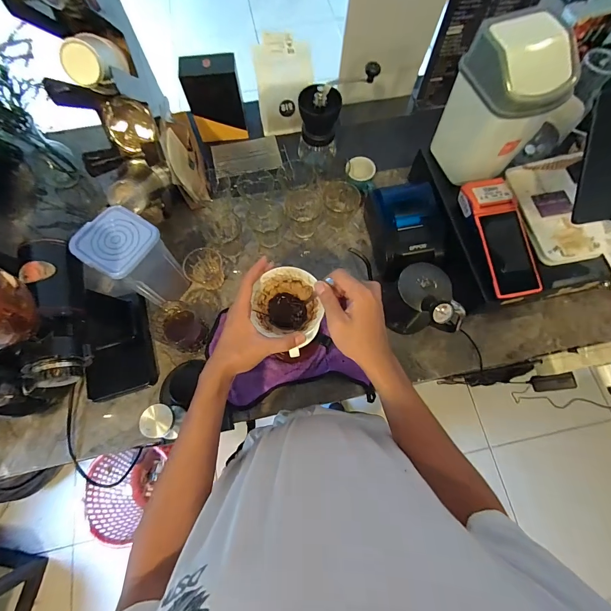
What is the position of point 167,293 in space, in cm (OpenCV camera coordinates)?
(-32.1, -2.6, 73.7)

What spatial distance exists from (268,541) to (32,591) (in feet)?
5.52

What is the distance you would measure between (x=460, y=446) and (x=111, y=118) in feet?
5.56

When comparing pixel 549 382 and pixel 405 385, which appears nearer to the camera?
pixel 405 385

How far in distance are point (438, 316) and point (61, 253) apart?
1.926 ft

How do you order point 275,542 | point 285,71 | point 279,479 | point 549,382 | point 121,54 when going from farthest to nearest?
point 285,71 → point 549,382 → point 121,54 → point 279,479 → point 275,542

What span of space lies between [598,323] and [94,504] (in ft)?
5.05

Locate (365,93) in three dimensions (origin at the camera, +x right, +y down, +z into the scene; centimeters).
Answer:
(15.1, -53.1, 79.4)

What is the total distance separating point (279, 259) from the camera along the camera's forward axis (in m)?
0.69

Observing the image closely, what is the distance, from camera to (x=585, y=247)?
1.773ft

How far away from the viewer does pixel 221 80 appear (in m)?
0.68

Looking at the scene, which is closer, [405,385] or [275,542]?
[275,542]

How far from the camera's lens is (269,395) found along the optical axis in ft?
1.95

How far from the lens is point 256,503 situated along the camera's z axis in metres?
0.27

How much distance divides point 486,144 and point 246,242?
19.09 inches

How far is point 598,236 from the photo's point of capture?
58.0cm

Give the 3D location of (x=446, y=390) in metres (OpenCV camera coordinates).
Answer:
(0.660, 0.403, 1.469)

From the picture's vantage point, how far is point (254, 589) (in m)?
0.19

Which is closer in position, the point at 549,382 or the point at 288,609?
the point at 288,609

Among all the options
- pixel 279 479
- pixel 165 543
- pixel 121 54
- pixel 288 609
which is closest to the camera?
pixel 288 609

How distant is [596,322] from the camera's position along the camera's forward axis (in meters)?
0.64

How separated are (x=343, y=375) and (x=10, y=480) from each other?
646 millimetres

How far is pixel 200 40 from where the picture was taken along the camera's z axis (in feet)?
6.84
